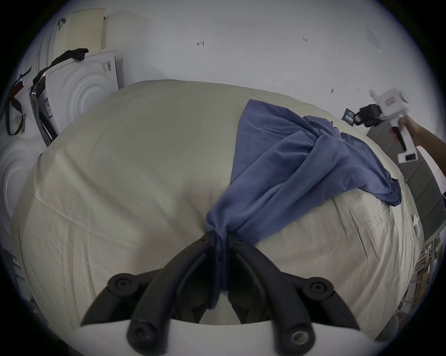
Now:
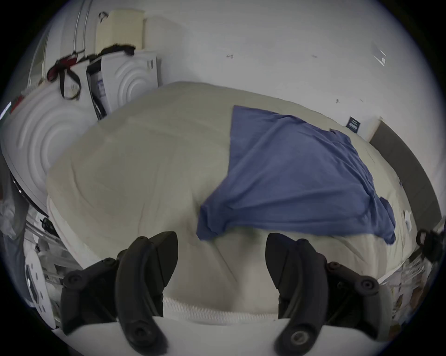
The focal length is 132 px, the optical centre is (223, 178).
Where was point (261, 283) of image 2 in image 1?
out of view
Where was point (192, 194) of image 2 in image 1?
moved
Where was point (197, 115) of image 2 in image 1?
[124, 135]
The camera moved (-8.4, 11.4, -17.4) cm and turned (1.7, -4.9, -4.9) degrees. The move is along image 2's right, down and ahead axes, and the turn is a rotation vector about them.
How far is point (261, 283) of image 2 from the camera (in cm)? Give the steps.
In image 1: out of view, so can't triangulate
Estimated depth ≈ 12.7 cm
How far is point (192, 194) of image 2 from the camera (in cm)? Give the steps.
In image 1: it moved, so can't triangulate
Estimated depth ≈ 20.2 cm
